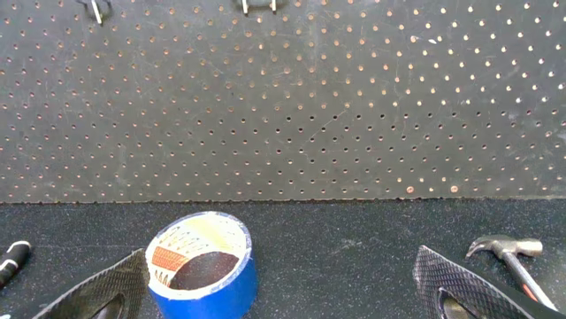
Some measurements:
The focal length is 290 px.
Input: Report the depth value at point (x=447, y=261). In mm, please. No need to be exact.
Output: 83 millimetres.
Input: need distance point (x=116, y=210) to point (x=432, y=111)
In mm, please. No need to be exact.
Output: 397 millimetres.
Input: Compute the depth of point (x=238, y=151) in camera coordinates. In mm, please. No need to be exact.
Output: 343 millimetres.
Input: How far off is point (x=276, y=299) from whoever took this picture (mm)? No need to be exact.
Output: 250 millimetres.
